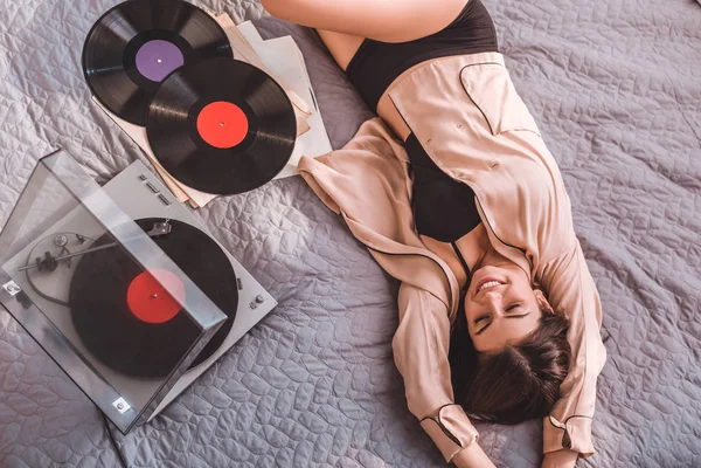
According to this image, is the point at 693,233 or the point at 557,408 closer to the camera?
the point at 557,408

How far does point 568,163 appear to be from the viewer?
4.70 feet

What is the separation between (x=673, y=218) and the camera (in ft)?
4.58

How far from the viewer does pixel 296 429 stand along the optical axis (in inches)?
44.5

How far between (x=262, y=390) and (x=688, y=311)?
851 millimetres

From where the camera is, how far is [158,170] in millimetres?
1235

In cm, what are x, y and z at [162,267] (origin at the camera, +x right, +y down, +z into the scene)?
(-25, 4, 87)

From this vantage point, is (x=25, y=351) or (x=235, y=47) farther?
(x=235, y=47)

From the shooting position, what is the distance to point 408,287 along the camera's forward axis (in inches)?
48.6

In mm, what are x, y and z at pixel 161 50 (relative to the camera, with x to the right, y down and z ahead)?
(-362, -351, 1271)

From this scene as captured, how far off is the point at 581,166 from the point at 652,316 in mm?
346

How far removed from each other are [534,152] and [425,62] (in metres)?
0.28

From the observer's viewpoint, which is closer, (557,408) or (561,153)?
(557,408)

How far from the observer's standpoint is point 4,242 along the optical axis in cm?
97

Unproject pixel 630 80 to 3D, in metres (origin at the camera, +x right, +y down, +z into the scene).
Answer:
(0.63, -0.35, 1.50)

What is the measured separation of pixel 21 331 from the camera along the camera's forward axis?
1.08m

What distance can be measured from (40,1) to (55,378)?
72cm

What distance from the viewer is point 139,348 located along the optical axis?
35.9 inches

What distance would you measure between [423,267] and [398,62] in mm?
414

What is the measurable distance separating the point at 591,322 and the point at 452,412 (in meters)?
0.32

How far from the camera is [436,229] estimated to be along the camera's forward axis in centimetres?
125
